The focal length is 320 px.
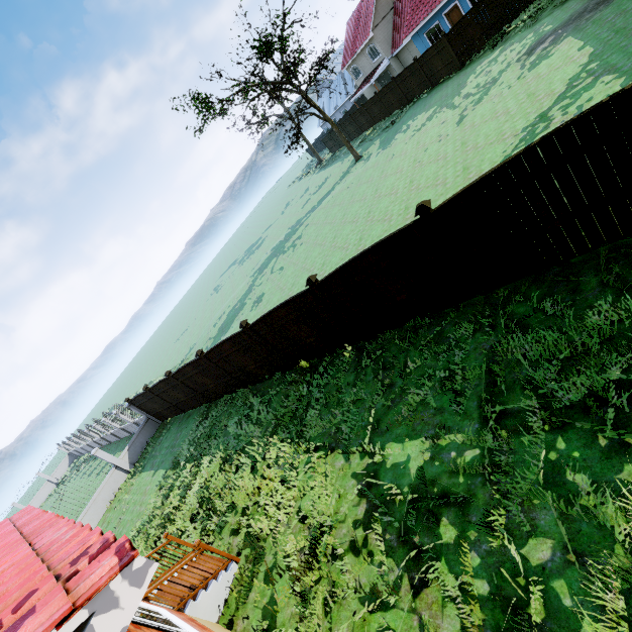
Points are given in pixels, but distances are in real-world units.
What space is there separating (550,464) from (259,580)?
19.4 ft

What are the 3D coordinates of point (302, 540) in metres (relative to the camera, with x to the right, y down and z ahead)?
(-0.28, 4.47, 6.40)

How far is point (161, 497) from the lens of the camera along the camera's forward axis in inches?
487

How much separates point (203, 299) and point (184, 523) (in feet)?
143

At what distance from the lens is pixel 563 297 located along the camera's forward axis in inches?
223

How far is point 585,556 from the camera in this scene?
3.49 metres

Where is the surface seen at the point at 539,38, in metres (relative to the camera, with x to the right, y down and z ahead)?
(10.32, -12.80, 14.96)

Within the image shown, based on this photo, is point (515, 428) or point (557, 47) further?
point (557, 47)

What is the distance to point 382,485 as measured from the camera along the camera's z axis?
589 centimetres

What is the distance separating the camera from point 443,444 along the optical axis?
552 cm

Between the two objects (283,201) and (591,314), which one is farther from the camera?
(283,201)

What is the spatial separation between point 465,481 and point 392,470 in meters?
1.41

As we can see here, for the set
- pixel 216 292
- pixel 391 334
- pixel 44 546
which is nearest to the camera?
pixel 44 546

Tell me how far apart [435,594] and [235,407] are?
10.1 meters

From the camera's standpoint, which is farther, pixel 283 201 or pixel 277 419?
pixel 283 201

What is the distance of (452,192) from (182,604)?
13.5m

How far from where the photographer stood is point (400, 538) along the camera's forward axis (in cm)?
501

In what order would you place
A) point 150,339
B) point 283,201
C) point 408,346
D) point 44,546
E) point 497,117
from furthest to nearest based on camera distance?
point 150,339, point 283,201, point 497,117, point 408,346, point 44,546

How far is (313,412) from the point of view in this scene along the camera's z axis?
889 centimetres

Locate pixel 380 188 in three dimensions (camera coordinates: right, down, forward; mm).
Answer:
(3601, -7186, 18232)

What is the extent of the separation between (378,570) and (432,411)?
273 cm

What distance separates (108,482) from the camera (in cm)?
1738

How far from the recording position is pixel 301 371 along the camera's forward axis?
11030 mm
